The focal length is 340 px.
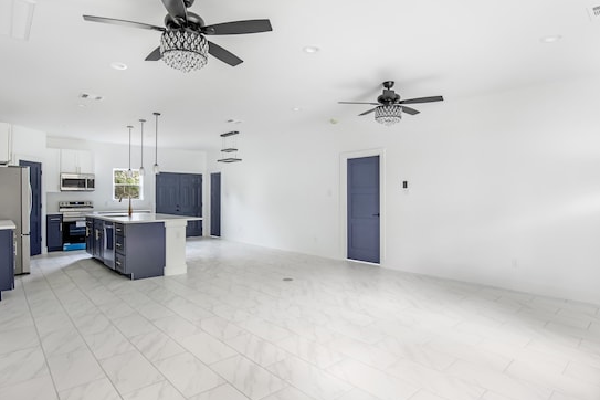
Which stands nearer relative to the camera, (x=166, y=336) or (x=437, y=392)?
(x=437, y=392)

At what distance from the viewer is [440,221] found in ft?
18.1

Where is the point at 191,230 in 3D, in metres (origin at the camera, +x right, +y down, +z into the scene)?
(-3.29, 0.91, 10.15)

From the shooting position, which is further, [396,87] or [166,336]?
[396,87]

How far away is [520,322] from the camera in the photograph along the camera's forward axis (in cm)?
369

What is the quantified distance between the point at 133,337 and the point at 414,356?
8.02 ft

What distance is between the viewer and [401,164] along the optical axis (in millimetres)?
5927

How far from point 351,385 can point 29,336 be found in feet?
9.53

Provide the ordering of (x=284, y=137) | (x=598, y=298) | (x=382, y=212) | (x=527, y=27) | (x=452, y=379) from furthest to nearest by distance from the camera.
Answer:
(x=284, y=137)
(x=382, y=212)
(x=598, y=298)
(x=527, y=27)
(x=452, y=379)

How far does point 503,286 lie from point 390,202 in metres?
2.04

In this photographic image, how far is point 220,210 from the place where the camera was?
1010 centimetres

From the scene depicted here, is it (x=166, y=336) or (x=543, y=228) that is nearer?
(x=166, y=336)

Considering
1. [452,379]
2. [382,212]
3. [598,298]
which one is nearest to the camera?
[452,379]

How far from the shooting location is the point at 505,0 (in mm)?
2629

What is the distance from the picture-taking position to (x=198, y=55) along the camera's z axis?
2363mm

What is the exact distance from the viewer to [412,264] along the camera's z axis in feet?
19.2

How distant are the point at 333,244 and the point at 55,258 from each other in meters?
5.67

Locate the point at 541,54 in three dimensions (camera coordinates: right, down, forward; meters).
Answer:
(2.50, -1.51, 3.64)

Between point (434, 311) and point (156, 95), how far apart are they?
15.2ft

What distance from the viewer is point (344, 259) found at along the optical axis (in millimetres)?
6822

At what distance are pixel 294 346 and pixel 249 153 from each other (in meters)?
6.61

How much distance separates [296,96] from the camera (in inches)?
199

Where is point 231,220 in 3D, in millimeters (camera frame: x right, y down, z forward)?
(-1966, 576, 9618)
